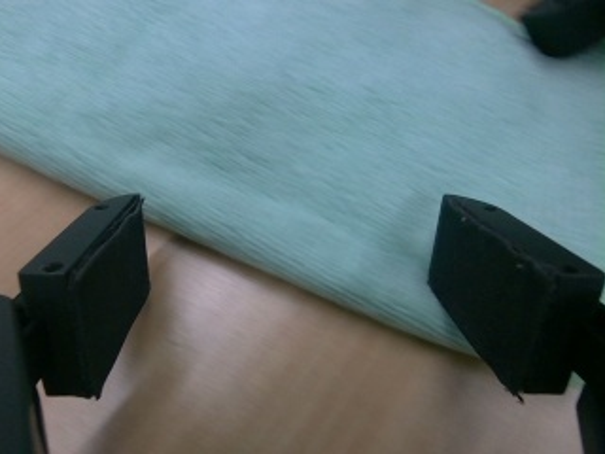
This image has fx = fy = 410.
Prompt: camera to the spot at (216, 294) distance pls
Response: 11.2 cm

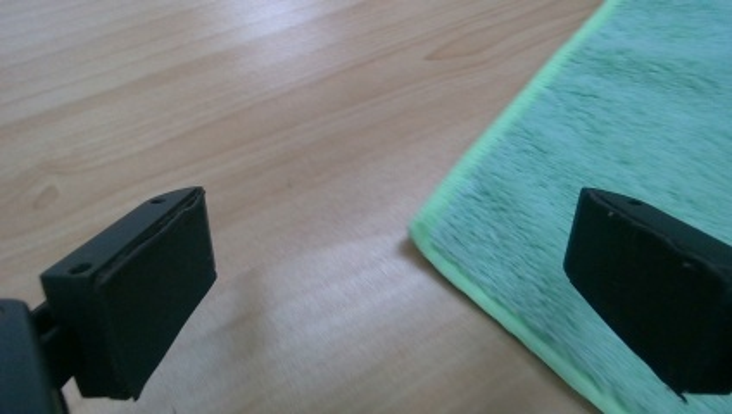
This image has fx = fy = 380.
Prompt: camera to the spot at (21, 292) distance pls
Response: 11.4 cm

